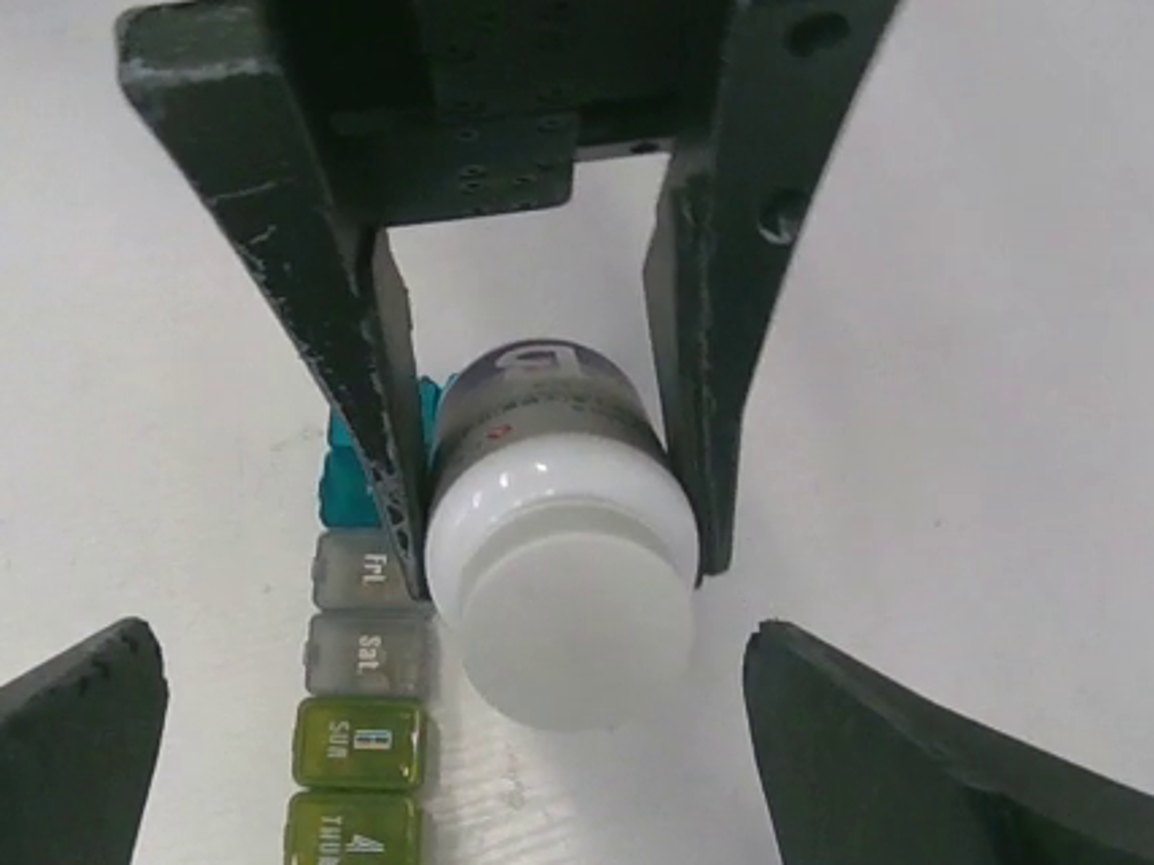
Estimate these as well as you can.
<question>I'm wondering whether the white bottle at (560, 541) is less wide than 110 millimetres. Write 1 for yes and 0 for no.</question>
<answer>1</answer>
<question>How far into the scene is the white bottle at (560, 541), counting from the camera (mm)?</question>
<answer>162</answer>
